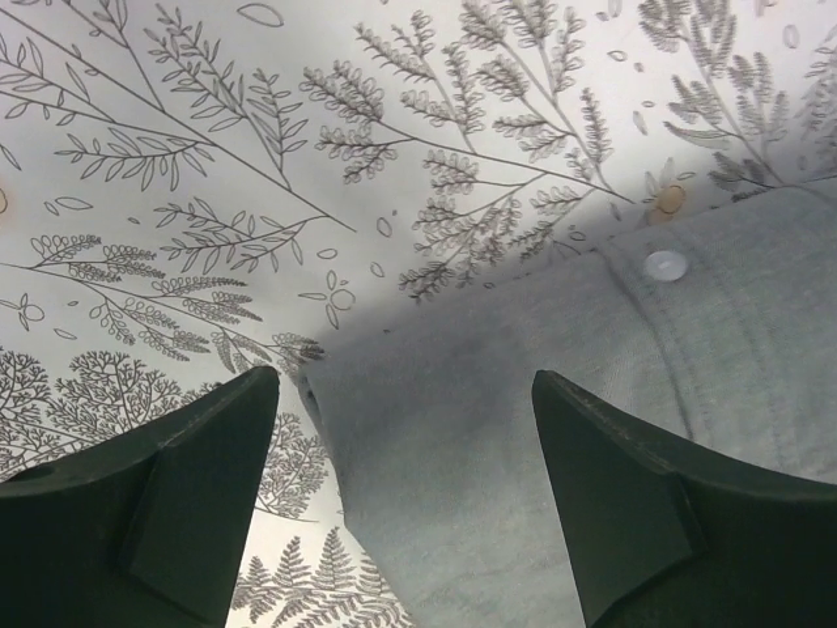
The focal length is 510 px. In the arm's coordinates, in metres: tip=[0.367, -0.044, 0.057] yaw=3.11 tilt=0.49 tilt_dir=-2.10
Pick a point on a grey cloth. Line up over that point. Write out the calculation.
Grey cloth: pixel (719, 356)
Where the gripper would land: (376, 319)
Error right in the image ≈ 0.098 m
Error up in the image ≈ 0.002 m
Image right, in the arm's axes = (cos(yaw), sin(yaw)) = (cos(3.11), sin(3.11)) = (-1.000, 0.032)
Image up, in the arm's axes = (-sin(yaw), cos(yaw)) = (-0.032, -1.000)
Move = error right · image right + error up · image up = 0.098 · (-1.000, 0.032) + 0.002 · (-0.032, -1.000) = (-0.098, 0.001) m
New position = tip + move = (0.367, -0.044) + (-0.098, 0.001) = (0.269, -0.043) m
Distance to move = √((-0.098)² + 0.001²) = 0.098 m
Lined up to begin with (within 0.02 m)? 0.098 ≥ 0.02, so no
